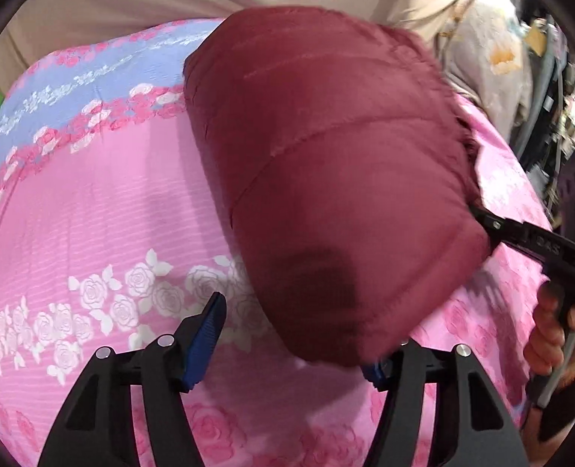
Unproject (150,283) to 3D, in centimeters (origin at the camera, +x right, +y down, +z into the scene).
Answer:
(-8.0, 2.9, 11.7)

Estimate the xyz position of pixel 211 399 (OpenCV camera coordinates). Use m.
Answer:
(-0.038, 0.084, 0.090)

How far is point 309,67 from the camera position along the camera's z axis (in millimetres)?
95

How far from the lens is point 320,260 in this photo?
7.9 cm

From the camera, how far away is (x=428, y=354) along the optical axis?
70 mm

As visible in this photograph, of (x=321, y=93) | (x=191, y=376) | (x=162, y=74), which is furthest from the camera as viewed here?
(x=162, y=74)

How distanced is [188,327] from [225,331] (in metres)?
0.035

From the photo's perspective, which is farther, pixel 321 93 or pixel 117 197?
pixel 117 197

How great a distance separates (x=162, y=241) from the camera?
0.133 metres

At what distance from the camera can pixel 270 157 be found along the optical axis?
0.314 ft

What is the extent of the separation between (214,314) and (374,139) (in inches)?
3.97

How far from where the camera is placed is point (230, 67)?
12.0cm

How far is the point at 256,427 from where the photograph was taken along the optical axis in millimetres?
85

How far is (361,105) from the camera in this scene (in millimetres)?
86

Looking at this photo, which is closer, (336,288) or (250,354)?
(336,288)

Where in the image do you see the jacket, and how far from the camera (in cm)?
[339,178], 8.0 cm

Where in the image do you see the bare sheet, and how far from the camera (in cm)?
(94, 215), 13.0 cm

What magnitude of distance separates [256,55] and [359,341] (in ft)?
0.510

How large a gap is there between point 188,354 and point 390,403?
2.67 inches
